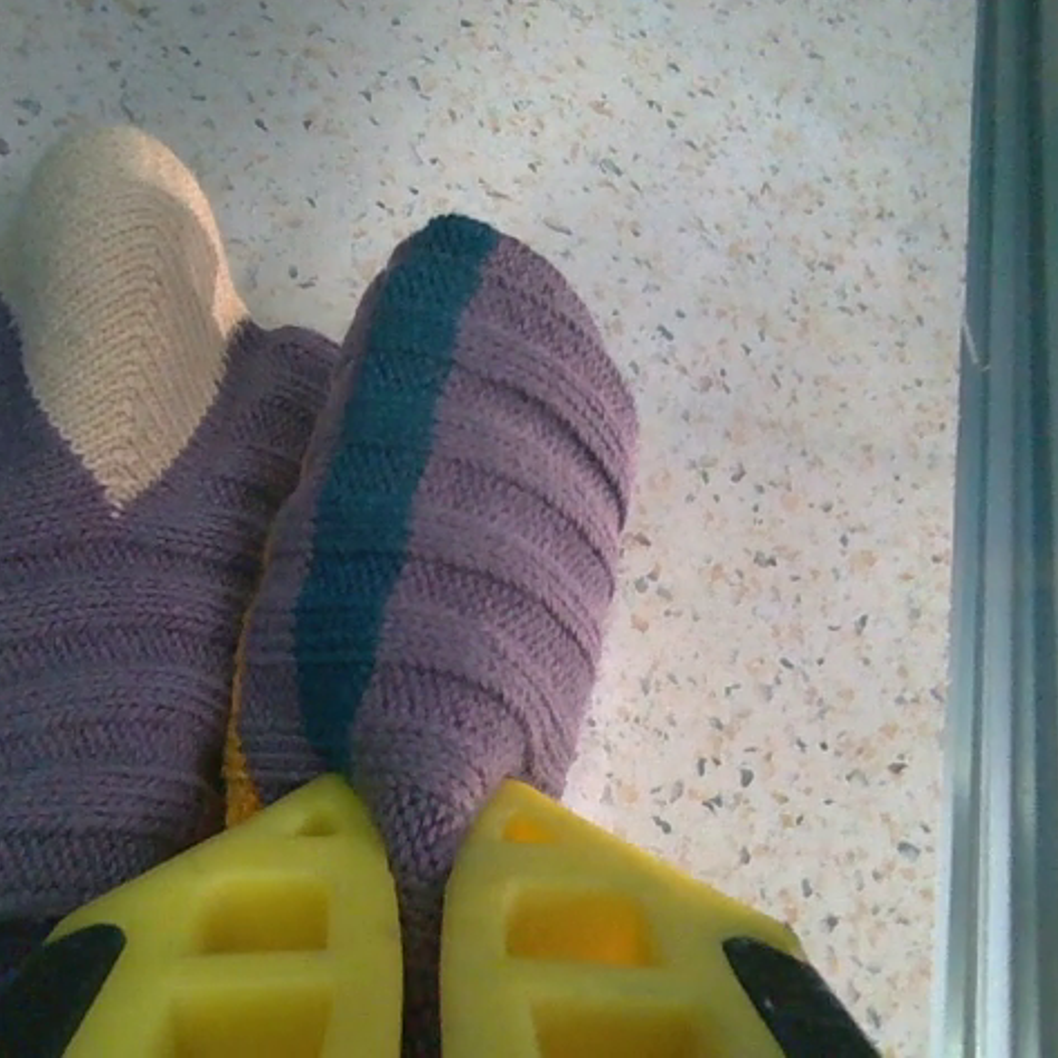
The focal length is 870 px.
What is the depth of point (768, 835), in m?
0.14
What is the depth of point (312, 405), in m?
0.12
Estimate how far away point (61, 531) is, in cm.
9.7
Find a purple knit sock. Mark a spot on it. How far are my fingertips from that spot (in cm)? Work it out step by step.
Where the fingertips would meet: at (418, 839), depth ~ 9.3 cm
Purple knit sock: at (430, 611), depth ~ 8.5 cm
Ahead = object depth - fingertip depth = 8.5 - 9.3 = -0.8 cm
Right of the fingertips ~ 0.1 cm
Down from the fingertips ~ -2.5 cm
Total distance = sqrt(ahead**2 + right**2 + down**2) = sqrt((-0.8)**2 + 0.1**2 + (-2.5)**2) = 2.6 cm
